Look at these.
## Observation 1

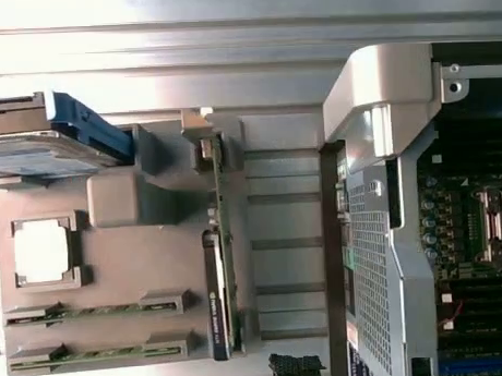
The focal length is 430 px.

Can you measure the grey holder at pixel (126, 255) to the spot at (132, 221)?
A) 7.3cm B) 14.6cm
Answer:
B)
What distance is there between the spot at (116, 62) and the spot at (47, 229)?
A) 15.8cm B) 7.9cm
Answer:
A)
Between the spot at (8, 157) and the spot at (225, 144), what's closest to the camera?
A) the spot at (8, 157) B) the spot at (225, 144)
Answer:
A)
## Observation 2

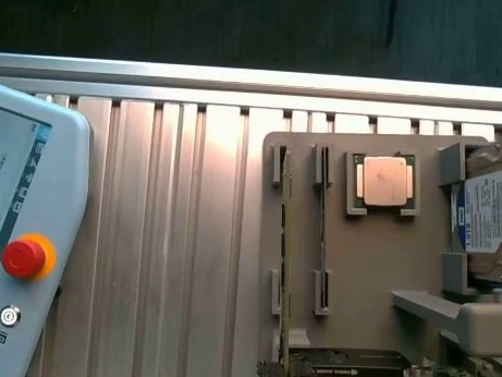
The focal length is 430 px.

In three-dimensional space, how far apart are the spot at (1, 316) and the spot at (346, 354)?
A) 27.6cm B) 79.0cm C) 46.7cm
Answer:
A)
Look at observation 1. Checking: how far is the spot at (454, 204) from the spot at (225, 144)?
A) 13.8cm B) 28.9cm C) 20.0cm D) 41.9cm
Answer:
C)
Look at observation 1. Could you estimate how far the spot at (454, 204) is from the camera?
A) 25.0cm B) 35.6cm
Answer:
B)
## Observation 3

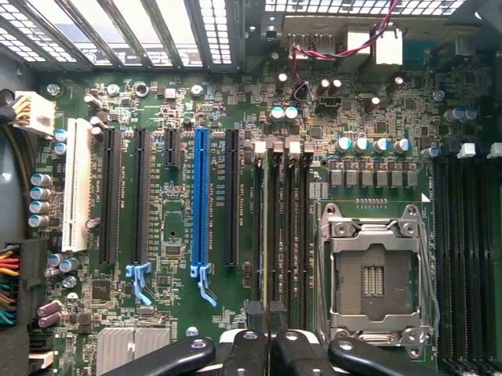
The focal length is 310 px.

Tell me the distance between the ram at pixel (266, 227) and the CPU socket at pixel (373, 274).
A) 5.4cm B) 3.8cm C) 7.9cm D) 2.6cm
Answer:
C)
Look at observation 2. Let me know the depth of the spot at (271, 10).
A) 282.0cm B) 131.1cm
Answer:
B)
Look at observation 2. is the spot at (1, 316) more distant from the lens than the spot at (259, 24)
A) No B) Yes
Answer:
A)
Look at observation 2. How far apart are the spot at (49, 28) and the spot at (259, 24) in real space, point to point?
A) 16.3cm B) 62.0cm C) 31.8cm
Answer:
B)
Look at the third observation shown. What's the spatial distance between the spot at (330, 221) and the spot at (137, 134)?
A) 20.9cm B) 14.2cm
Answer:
B)
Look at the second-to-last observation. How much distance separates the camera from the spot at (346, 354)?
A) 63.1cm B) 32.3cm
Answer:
B)
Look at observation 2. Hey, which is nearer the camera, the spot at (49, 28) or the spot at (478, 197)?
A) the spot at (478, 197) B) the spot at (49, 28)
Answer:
A)
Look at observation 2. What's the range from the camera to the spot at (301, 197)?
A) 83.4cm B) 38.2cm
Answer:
B)
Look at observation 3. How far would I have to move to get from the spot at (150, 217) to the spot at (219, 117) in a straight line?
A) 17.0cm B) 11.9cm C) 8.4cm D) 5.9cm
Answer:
C)
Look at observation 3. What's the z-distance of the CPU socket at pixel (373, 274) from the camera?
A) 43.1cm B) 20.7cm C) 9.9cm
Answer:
B)
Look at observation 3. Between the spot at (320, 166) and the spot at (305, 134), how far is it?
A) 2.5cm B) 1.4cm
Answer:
A)
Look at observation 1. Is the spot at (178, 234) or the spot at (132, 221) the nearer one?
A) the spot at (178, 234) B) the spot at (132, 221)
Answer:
B)
